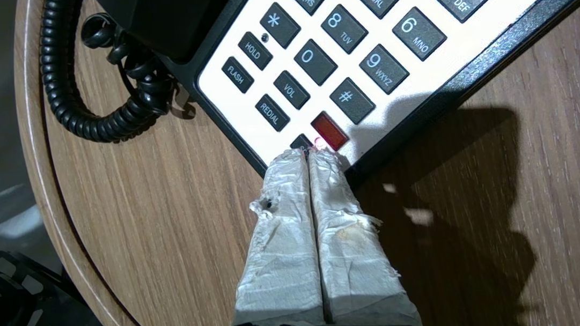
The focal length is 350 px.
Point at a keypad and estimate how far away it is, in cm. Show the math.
Pixel: (416, 30)
Endpoints: (403, 18), (435, 49)
Size in pixels = √((435 − 403)² + (49 − 18)²) = 45 px
Physical size ≈ 1.5 cm
Distance = focal length × physical size ÷ size in pixels = 350 × 1.5 ÷ 45 = 11.7 cm
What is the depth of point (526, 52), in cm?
13.2
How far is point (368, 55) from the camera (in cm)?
12.3
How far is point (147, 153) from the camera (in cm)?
21.1
